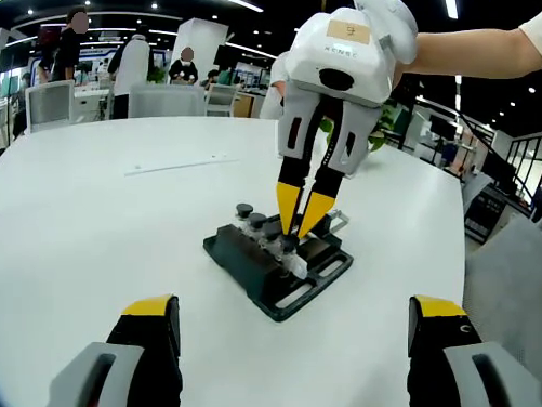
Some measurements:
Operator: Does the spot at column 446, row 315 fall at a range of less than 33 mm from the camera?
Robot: no
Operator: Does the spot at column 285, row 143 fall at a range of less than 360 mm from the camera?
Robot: yes
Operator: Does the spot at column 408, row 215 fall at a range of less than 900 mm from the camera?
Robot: yes
